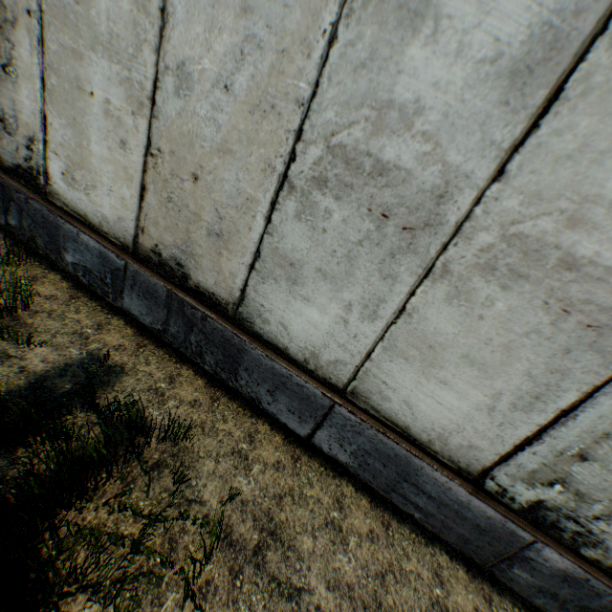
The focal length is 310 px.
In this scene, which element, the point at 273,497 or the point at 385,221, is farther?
the point at 273,497

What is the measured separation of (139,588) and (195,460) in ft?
2.74

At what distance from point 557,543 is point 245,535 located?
94.1 inches

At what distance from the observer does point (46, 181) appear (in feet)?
10.3

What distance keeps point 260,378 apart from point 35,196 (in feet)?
10.1

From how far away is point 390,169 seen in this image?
6.19 feet

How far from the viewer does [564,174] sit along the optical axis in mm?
1584

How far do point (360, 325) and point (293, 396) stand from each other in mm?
995

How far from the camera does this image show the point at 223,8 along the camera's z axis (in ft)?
6.33

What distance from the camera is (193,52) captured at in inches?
82.6

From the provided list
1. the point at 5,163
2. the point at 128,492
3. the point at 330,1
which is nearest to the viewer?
the point at 330,1

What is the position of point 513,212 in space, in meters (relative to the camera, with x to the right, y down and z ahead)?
(1.17, -0.53, 1.72)

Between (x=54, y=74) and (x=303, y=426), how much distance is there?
12.4 feet

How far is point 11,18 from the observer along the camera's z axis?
259cm

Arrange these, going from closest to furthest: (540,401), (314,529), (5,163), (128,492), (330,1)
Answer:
(330,1), (540,401), (128,492), (314,529), (5,163)

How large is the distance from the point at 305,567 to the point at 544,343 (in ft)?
7.58

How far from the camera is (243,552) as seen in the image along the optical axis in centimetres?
222

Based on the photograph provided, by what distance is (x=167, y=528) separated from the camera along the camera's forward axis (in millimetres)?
2029

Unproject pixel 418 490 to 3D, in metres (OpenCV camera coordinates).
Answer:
(0.97, 1.59, 2.64)

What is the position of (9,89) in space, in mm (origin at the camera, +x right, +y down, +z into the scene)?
(-2805, -2046, 2891)

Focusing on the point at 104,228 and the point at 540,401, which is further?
the point at 104,228

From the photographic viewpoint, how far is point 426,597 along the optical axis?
2.46m

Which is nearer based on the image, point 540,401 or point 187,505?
point 540,401
